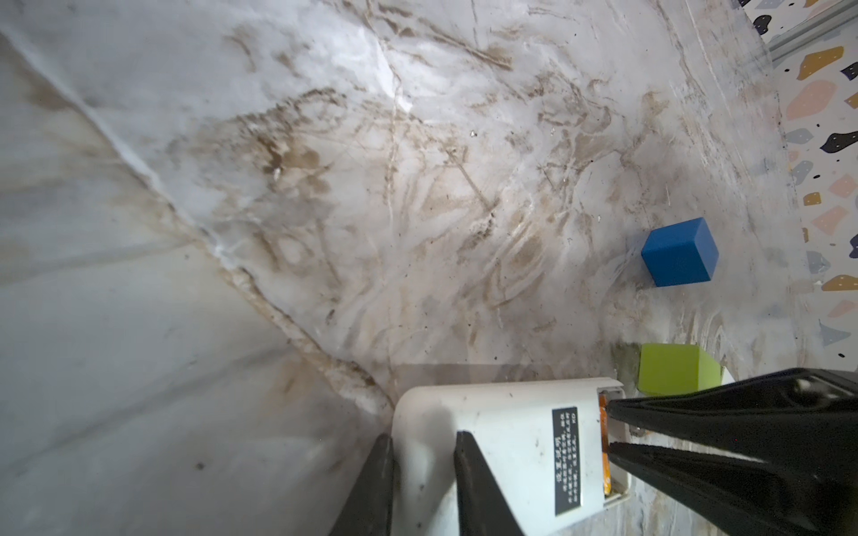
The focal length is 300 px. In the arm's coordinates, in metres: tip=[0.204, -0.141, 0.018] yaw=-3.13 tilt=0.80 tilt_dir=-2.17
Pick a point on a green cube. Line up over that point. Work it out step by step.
Green cube: pixel (677, 367)
Spot straight below the gripper: (420, 456)
Offset right in the image ≈ 0.171 m
Offset up in the image ≈ 0.016 m
Image right, in the arm's axes = (cos(yaw), sin(yaw)) = (cos(-3.13), sin(-3.13)) = (-1.000, -0.012)
Image up, in the arm's axes = (-sin(yaw), cos(yaw)) = (0.012, -1.000)
Move = offset right × image right + offset up × image up = 0.171 × (-1.000, -0.012) + 0.016 × (0.012, -1.000) = (-0.171, -0.018) m
New position = tip + move = (0.204, -0.141) + (-0.171, -0.018) = (0.033, -0.159) m
Length of the move = √((-0.171)² + (-0.018)²) = 0.172 m
Lined up to begin with (within 0.02 m)? 0.172 ≥ 0.02, so no
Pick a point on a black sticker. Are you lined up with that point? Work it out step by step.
Black sticker: pixel (567, 470)
Spot straight below the gripper: (420, 456)
Offset right in the image ≈ 0.067 m
Offset up in the image ≈ -0.016 m
Image right, in the arm's axes = (cos(yaw), sin(yaw)) = (cos(-3.13), sin(-3.13)) = (-1.000, -0.012)
Image up, in the arm's axes = (-sin(yaw), cos(yaw)) = (0.012, -1.000)
Move = offset right × image right + offset up × image up = 0.067 × (-1.000, -0.012) + (-0.016) × (0.012, -1.000) = (-0.067, 0.015) m
New position = tip + move = (0.204, -0.141) + (-0.067, 0.015) = (0.137, -0.126) m
Length of the move = √((-0.067)² + 0.015²) = 0.069 m
Lined up (within 0.02 m)? 0.069 ≥ 0.02, so no
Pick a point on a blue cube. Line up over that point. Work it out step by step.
Blue cube: pixel (680, 252)
Spot straight below the gripper: (420, 456)
Offset right in the image ≈ 0.190 m
Offset up in the image ≈ 0.083 m
Image right, in the arm's axes = (cos(yaw), sin(yaw)) = (cos(-3.13), sin(-3.13)) = (-1.000, -0.012)
Image up, in the arm's axes = (-sin(yaw), cos(yaw)) = (0.012, -1.000)
Move = offset right × image right + offset up × image up = 0.190 × (-1.000, -0.012) + 0.083 × (0.012, -1.000) = (-0.189, -0.085) m
New position = tip + move = (0.204, -0.141) + (-0.189, -0.085) = (0.015, -0.226) m
Length of the move = √((-0.189)² + (-0.085)²) = 0.207 m
Lined up to begin with (within 0.02 m)? 0.207 ≥ 0.02, so no
